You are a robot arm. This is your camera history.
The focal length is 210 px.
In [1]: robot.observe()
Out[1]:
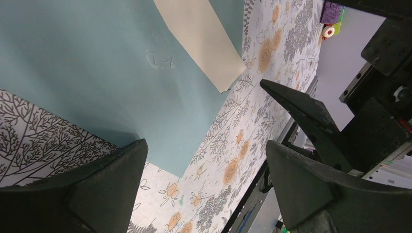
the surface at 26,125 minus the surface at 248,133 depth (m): -0.23
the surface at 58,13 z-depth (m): 0.09
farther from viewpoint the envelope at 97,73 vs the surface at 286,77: surface at 286,77
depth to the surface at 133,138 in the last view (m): 0.15
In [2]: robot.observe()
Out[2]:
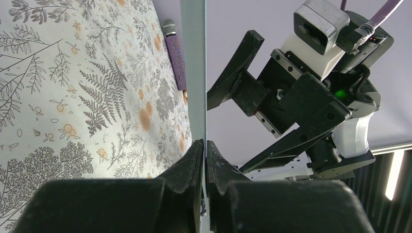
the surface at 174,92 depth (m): 0.68
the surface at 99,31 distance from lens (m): 0.34
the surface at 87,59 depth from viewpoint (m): 0.29
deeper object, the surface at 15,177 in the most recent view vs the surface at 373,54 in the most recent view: surface at 373,54 in the most recent view
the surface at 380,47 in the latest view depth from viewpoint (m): 0.25
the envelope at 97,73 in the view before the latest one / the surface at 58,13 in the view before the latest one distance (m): 0.03
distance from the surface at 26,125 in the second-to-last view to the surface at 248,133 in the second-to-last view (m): 0.27
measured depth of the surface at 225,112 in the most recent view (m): 0.88
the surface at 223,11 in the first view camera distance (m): 0.19
